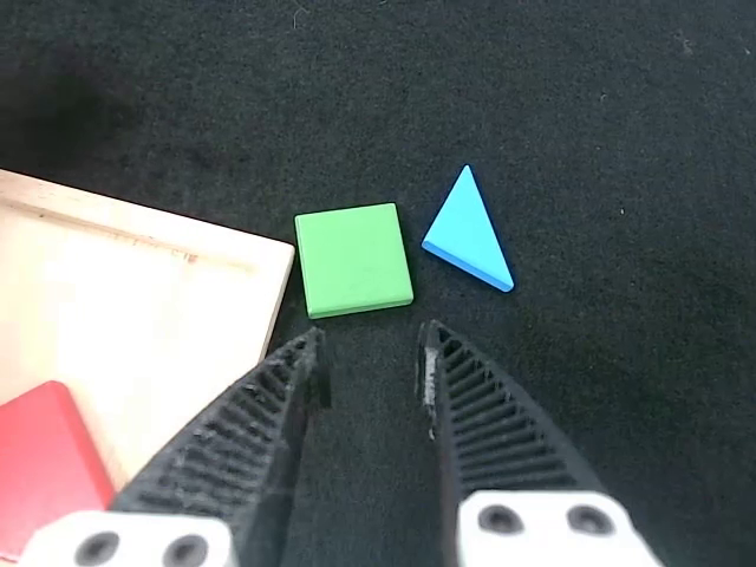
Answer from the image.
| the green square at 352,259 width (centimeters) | 3.5 |
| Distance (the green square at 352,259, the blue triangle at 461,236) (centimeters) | 3.9 |
